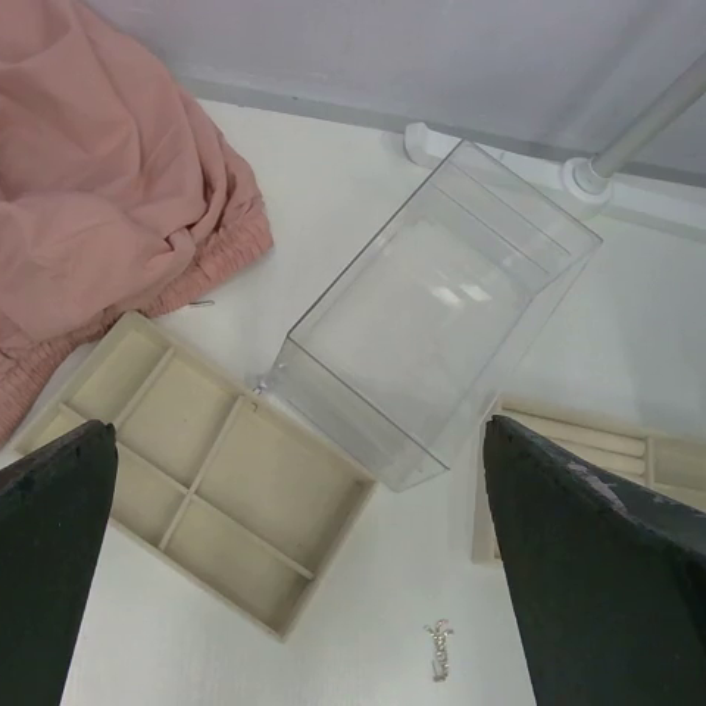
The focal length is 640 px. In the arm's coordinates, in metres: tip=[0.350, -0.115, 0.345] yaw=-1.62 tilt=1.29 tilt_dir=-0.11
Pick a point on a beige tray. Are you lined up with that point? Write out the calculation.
Beige tray: at (241, 496)
Where the gripper would land if lowered straight down: (208, 561)
Gap right in the image ≈ 0.022 m
Gap up in the image ≈ 0.046 m
Image right, in the arm's axes = (cos(yaw), sin(yaw)) = (cos(-1.62), sin(-1.62)) = (-0.049, -0.999)
Image up, in the arm's axes = (-sin(yaw), cos(yaw)) = (0.999, -0.049)
Move = gap right * image right + gap up * image up = 0.022 * (-0.049, -0.999) + 0.046 * (0.999, -0.049) = (0.045, -0.024) m
Target = tip + move = (0.350, -0.115) + (0.045, -0.024) = (0.395, -0.139) m
Length of the move = sqrt(0.045^2 + (-0.024)^2) = 0.051 m
Lined up (within 0.02 m)? 0.051 >= 0.02, so no
